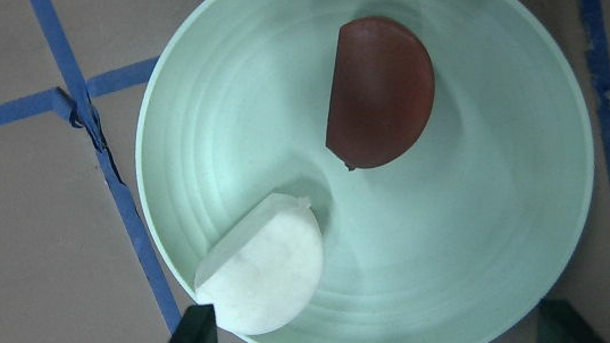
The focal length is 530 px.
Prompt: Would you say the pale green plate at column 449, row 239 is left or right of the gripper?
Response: right

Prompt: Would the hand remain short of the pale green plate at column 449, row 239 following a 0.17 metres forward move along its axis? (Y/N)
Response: N

